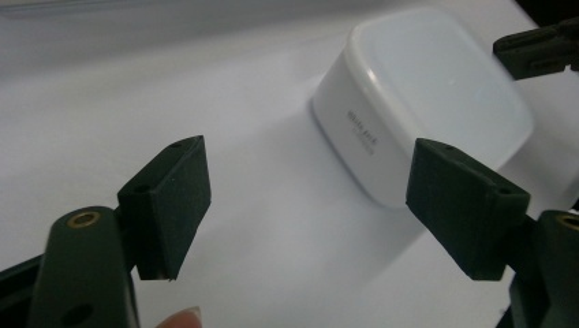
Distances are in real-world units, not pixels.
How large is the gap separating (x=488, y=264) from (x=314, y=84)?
17.9 centimetres

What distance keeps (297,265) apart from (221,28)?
0.173 m

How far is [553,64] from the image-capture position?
21.3 cm

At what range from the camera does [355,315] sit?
16.8cm

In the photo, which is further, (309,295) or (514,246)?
(309,295)

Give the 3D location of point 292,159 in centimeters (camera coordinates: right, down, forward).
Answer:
(0.2, -0.3, 19.5)

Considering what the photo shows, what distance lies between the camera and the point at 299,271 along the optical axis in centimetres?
16.6

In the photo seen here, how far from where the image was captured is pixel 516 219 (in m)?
0.073

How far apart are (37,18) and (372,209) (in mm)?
233

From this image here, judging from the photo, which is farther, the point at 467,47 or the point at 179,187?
the point at 467,47

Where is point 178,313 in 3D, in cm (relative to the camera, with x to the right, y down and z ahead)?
(-5.2, 6.9, 13.7)

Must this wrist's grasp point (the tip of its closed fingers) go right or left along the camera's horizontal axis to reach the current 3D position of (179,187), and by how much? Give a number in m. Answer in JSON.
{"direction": "left", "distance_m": 0.036}

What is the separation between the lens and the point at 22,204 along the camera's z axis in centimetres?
13.2

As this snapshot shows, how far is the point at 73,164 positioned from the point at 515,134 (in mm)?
256

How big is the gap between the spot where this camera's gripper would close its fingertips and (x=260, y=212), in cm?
7.5

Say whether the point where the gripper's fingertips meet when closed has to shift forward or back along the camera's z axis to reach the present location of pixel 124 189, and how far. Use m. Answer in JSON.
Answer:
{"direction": "back", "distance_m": 0.034}

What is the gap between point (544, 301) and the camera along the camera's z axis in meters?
0.061

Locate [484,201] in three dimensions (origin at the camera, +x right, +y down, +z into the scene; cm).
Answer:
(4.9, 0.9, 7.5)

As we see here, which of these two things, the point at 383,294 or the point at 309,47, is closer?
the point at 383,294

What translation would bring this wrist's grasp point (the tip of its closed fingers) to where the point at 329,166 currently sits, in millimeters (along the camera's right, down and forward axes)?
(23, 6, 96)

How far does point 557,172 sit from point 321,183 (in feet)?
0.930

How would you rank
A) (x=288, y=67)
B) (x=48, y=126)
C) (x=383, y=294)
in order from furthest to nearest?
(x=288, y=67) → (x=383, y=294) → (x=48, y=126)

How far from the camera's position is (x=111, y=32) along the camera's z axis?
18.2cm

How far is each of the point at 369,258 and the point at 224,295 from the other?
9.1 cm

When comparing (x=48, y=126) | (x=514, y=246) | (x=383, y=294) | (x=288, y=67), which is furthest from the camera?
(x=288, y=67)

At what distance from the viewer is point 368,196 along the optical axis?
206 millimetres

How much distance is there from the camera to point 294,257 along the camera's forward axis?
0.169 m
